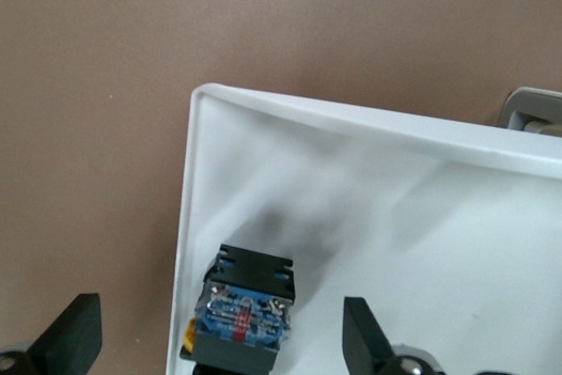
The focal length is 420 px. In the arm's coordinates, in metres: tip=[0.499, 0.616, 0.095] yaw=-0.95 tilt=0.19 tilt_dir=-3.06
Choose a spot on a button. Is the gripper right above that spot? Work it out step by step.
Button: at (245, 311)
Going straight down, the gripper lands at: (225, 307)
Error right in the image ≈ 0.008 m
Error up in the image ≈ -0.001 m
Image right, in the arm's axes = (cos(yaw), sin(yaw)) = (cos(-0.95), sin(-0.95)) = (0.582, -0.813)
Image up, in the arm's axes = (-sin(yaw), cos(yaw)) = (0.813, 0.582)
Move = error right × image right + error up × image up = 0.008 × (0.582, -0.813) + (-0.001) × (0.813, 0.582) = (0.004, -0.007) m
Target = tip + move = (0.499, 0.616) + (0.004, -0.007) = (0.503, 0.609) m
Length of the move = √(0.004² + (-0.007)²) = 0.008 m
Lined up (within 0.02 m)? 0.008 < 0.02, so yes
